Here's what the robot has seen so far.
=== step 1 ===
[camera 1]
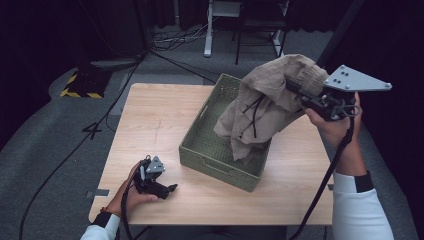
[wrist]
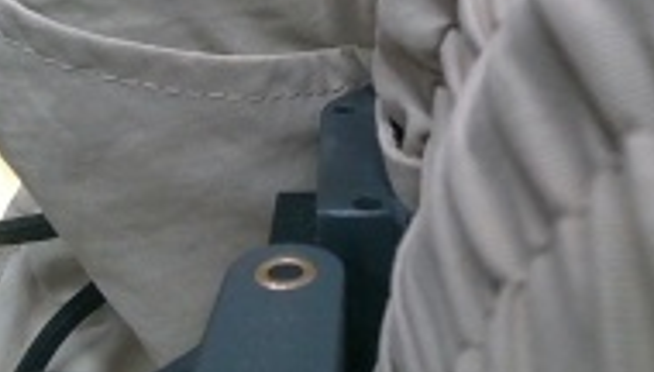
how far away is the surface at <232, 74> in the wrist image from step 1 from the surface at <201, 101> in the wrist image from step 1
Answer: 0.7 centimetres.
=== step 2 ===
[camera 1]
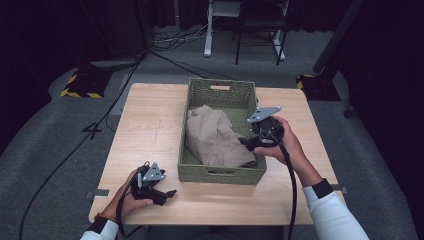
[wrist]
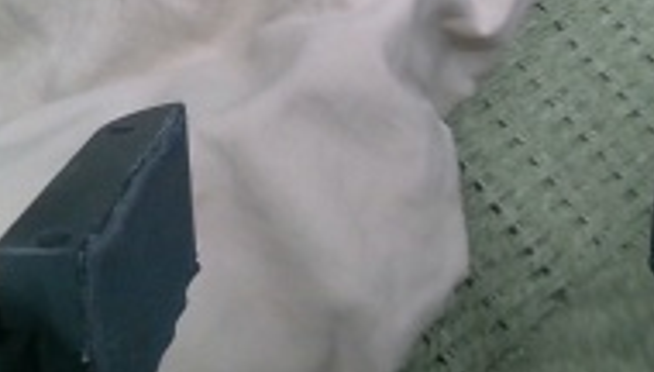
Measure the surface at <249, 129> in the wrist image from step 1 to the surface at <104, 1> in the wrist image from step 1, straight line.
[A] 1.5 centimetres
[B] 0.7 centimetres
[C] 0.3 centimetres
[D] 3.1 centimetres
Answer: [D] 3.1 centimetres
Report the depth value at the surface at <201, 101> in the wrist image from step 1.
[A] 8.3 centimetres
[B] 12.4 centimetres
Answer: [B] 12.4 centimetres
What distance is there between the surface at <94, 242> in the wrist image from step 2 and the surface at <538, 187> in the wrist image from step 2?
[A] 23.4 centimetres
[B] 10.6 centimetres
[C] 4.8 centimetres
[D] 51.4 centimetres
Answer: [A] 23.4 centimetres
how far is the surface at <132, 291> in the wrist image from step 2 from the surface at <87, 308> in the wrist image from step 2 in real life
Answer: 1.1 centimetres.
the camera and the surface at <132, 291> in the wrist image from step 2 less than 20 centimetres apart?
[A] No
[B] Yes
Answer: [B] Yes
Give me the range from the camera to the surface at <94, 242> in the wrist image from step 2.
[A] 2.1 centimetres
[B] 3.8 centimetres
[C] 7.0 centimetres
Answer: [C] 7.0 centimetres
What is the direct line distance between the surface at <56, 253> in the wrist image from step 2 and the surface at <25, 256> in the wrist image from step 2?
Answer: 0.3 centimetres.
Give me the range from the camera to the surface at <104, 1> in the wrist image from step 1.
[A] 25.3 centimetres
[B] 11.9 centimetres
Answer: [B] 11.9 centimetres
